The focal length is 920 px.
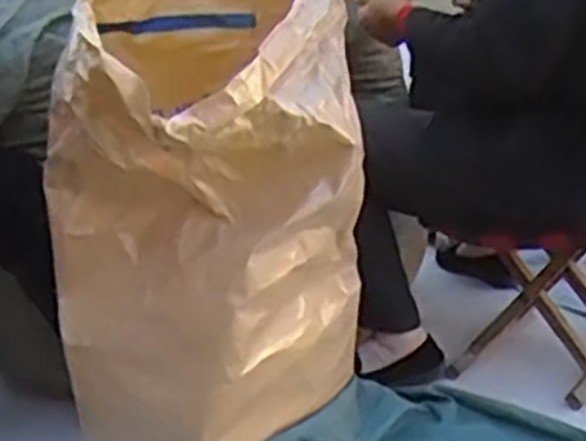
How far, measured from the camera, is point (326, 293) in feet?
4.314

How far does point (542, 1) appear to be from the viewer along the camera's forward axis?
4.085 feet

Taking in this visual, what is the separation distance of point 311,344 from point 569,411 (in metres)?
0.448

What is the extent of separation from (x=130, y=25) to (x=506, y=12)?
51.0 centimetres

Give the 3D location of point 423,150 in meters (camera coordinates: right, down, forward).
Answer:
(0.189, -0.102, 1.330)

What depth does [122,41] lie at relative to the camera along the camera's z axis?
1330 mm

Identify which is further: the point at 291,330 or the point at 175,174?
the point at 291,330

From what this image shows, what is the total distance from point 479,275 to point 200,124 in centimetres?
118.2

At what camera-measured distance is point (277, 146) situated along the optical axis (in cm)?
110.5

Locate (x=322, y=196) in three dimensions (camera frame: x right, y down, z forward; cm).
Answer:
(3.7, -3.0, 115.7)

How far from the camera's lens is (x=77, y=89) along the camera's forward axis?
3.415ft

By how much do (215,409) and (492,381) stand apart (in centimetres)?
57.3

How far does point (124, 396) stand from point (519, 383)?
2.152ft

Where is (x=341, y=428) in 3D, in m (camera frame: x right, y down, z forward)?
(0.072, 0.309, 1.357)

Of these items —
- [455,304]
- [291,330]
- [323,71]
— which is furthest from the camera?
[455,304]

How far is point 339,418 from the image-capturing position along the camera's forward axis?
1357mm

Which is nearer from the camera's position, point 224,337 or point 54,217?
point 224,337

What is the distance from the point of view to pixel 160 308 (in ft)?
3.815

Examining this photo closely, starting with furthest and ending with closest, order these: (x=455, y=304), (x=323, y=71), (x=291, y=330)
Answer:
1. (x=455, y=304)
2. (x=291, y=330)
3. (x=323, y=71)

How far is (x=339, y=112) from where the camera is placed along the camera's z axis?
113.1cm

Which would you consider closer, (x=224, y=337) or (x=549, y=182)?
(x=224, y=337)

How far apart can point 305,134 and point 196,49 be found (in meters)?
0.323

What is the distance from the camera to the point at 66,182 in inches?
49.28
